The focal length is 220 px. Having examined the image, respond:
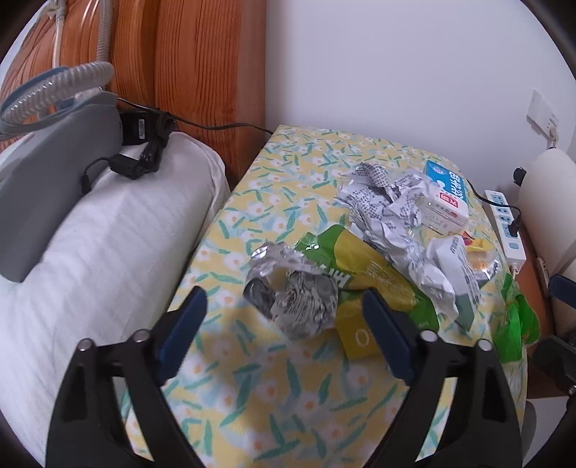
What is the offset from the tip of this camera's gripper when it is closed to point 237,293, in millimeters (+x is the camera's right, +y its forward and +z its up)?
(-37, 37, -11)

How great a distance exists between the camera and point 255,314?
0.16m

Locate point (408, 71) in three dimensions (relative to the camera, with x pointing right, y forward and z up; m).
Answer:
(0.236, 0.283, 0.309)

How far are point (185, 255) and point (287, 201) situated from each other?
4.80 inches

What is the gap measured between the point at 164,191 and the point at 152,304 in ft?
0.36

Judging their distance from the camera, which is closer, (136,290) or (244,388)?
(244,388)

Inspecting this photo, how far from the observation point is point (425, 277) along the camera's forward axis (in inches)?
4.66

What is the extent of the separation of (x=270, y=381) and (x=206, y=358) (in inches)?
1.87

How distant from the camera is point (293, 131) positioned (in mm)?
364

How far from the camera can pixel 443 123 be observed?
334 mm

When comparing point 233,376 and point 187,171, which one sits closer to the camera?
point 233,376

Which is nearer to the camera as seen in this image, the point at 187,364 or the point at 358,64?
the point at 187,364

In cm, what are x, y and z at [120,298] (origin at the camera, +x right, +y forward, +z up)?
(-12.7, 13.2, -5.0)

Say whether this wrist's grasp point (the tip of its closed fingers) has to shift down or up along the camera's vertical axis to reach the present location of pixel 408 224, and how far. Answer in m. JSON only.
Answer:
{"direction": "up", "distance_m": 0.041}

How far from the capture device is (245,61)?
236 mm

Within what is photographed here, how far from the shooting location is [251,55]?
24.7cm

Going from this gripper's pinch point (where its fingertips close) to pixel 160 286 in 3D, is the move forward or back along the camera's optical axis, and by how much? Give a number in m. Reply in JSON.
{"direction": "forward", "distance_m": 0.039}

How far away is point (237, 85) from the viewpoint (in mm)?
239

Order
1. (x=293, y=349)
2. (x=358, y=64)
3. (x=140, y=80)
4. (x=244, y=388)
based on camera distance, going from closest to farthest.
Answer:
(x=244, y=388) < (x=293, y=349) < (x=140, y=80) < (x=358, y=64)

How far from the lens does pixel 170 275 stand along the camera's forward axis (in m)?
0.18

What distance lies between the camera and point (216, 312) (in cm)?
15.5

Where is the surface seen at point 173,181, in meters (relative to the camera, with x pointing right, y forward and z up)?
(-0.117, 0.210, 0.056)

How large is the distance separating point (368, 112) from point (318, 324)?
413mm

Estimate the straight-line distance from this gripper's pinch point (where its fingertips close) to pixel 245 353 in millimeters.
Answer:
55

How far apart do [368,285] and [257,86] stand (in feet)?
1.15

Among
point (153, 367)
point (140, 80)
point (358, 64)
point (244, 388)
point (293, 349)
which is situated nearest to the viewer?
point (153, 367)

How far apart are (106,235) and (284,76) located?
0.40 metres
